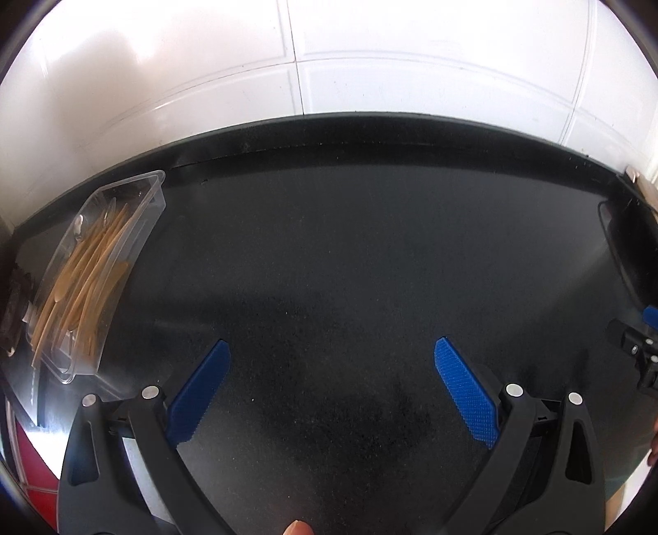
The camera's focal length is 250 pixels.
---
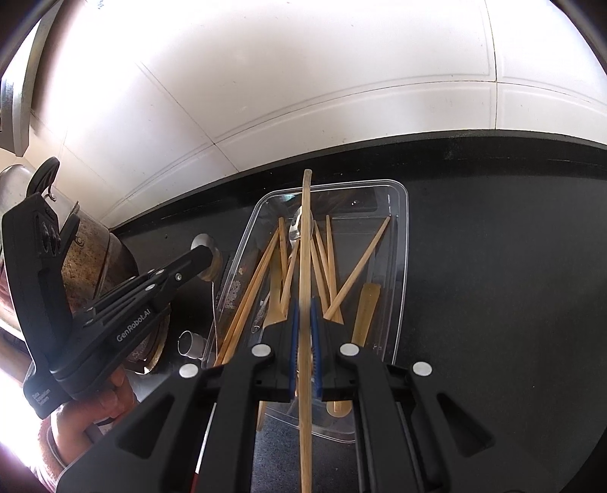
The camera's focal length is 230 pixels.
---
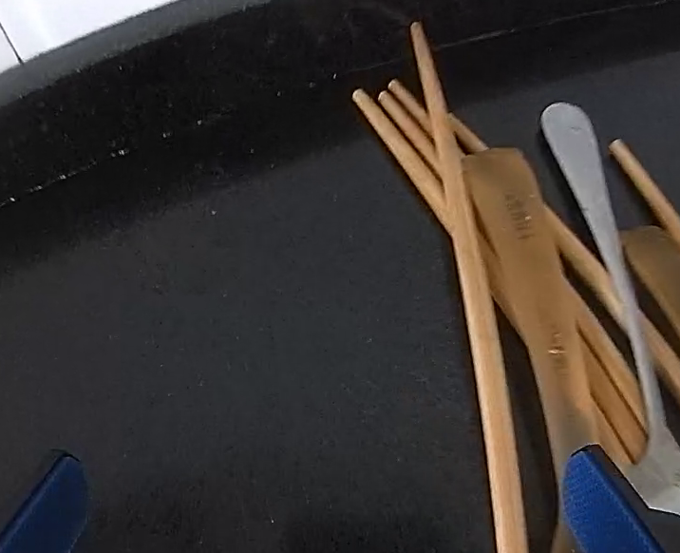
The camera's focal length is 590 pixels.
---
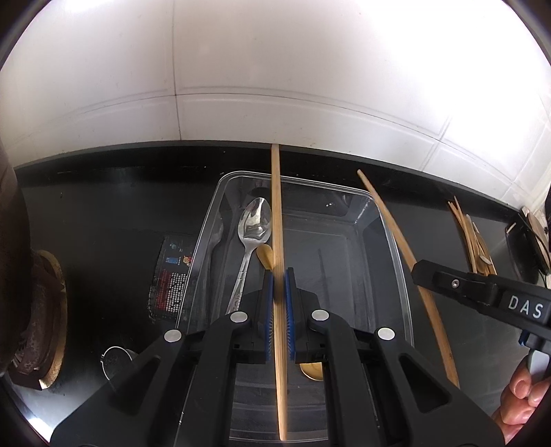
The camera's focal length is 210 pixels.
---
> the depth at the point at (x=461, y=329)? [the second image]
approx. 14.4cm
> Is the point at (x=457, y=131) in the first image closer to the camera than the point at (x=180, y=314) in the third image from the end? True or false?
true
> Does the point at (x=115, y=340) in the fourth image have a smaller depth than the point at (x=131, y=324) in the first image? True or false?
true
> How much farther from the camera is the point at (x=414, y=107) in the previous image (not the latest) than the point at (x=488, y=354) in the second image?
7.0cm
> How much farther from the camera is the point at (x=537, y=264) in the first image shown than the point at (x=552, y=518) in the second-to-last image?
6.0cm
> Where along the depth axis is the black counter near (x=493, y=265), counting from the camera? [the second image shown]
approx. 15.2cm
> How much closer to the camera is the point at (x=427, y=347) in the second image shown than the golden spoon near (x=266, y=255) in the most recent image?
9.5cm
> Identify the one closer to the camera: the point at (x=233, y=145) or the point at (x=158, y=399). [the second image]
the point at (x=158, y=399)
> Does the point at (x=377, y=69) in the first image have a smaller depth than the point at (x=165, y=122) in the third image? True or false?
false
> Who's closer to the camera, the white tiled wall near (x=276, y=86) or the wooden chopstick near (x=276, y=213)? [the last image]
the wooden chopstick
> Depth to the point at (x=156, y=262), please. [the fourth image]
approx. 23.3cm
